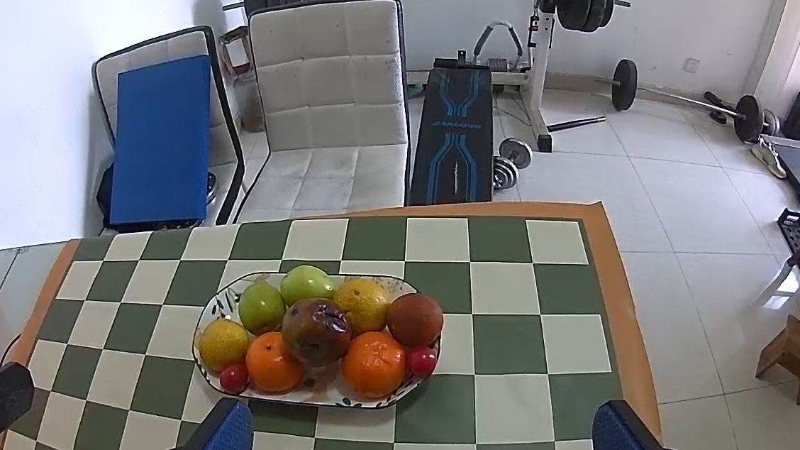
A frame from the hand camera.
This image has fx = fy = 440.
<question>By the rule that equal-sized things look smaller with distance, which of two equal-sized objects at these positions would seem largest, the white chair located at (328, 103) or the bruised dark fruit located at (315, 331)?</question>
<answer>the bruised dark fruit</answer>
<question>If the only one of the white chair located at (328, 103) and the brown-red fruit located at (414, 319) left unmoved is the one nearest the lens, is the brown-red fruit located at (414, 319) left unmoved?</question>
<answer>yes</answer>
